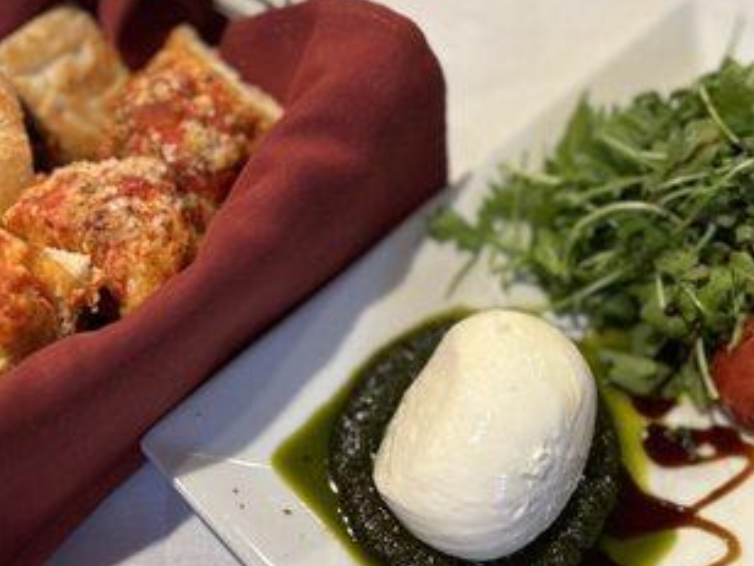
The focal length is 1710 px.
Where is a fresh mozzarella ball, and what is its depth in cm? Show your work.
Pixel: (490, 437)
Edge pixels: (434, 547), (547, 322)
Size in pixels = √((547 - 434)² + (547 - 322)²) = 252 px
Actual size ≈ 7.9 cm
Depth = focal length × actual size / size in pixels = 1710 × 7.9 / 252 = 53.6 cm
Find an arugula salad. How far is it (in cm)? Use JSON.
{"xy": [716, 243], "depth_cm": 59.4}
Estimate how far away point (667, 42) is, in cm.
69.1
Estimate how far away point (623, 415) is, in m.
0.595
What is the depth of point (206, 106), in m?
0.590
